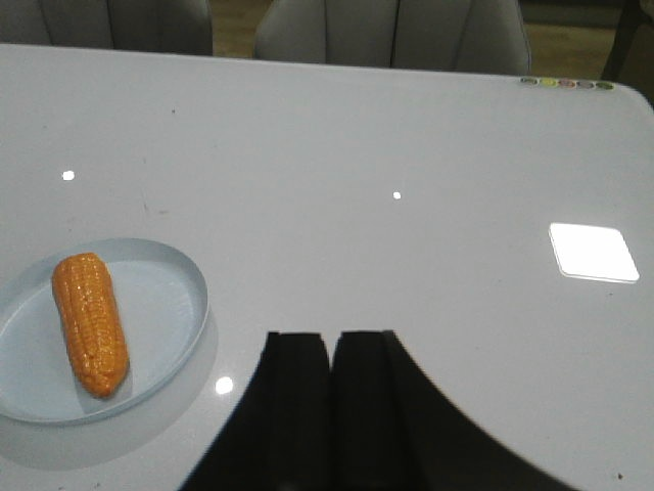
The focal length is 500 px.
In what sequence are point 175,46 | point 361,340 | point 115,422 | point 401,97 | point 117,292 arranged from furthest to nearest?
1. point 175,46
2. point 401,97
3. point 117,292
4. point 115,422
5. point 361,340

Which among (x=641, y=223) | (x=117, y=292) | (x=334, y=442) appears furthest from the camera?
(x=641, y=223)

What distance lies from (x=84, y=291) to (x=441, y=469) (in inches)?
15.39

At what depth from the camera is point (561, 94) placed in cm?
75.6

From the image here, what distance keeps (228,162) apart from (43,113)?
0.29m

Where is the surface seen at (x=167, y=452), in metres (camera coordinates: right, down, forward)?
(-0.107, 0.150, 0.347)

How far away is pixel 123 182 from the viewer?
57.7 cm

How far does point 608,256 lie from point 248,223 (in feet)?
1.18

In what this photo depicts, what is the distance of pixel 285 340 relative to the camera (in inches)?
4.04

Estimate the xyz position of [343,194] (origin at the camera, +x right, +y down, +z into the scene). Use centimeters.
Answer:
(2.3, -4.4, 56.6)

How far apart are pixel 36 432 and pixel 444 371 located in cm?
30.1

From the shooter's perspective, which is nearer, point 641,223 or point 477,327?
point 477,327

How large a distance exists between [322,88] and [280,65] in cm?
10.1

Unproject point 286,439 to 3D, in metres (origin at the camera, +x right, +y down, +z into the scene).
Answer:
(-0.005, 0.029, 0.072)

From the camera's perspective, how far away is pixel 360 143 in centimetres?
64.9

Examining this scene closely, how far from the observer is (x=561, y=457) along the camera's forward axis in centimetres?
34.8

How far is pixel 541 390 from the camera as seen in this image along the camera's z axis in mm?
387

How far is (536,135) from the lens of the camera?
2.193 feet

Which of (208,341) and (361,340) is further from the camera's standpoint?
(208,341)

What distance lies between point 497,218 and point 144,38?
0.88 m

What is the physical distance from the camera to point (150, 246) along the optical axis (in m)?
0.48

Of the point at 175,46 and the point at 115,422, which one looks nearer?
the point at 115,422

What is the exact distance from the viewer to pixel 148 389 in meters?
0.36
